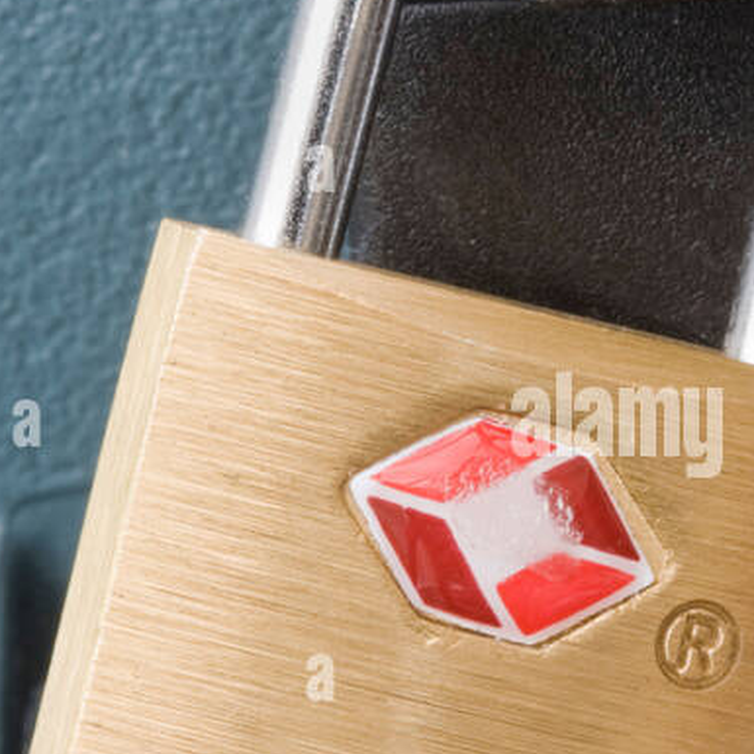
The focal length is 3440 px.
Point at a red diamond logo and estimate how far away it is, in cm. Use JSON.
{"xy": [502, 529], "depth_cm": 14.8}
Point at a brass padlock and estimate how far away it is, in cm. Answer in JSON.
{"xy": [469, 553], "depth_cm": 14.8}
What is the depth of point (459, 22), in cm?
15.7
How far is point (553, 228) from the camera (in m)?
0.16
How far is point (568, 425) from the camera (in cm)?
14.9
